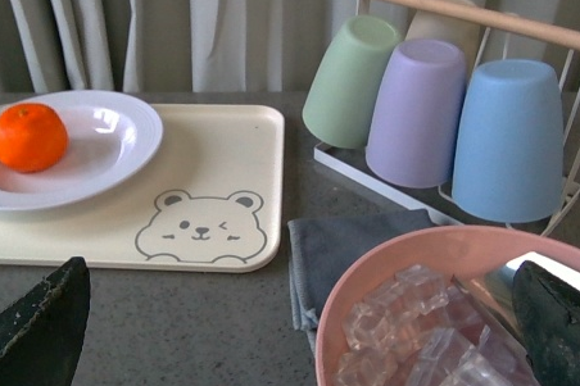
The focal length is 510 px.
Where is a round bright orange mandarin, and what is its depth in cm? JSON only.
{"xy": [26, 135], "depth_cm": 50.3}
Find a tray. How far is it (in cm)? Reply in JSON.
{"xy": [200, 210], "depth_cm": 48.1}
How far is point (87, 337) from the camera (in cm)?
36.5
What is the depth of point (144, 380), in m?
0.335
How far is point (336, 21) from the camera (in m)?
0.635
